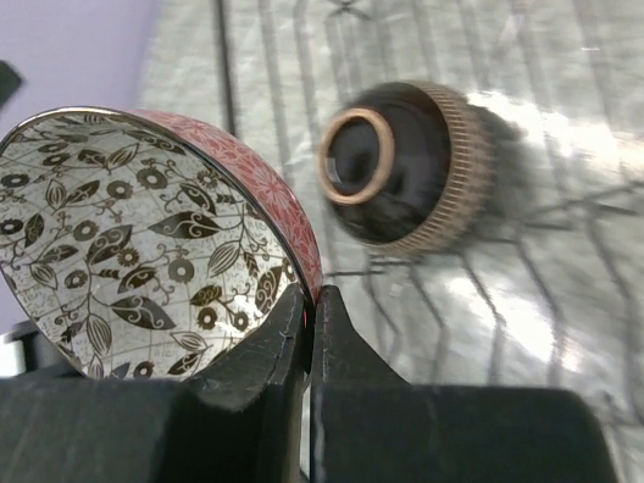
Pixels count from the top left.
[INFO] lens-to-pixel (221, 245) distance: 189 mm.
[INFO] shallower of pixel (584, 156) and pixel (155, 123): Pixel (155, 123).
[INFO] closer one (pixel (55, 245), pixel (190, 468)): Pixel (190, 468).
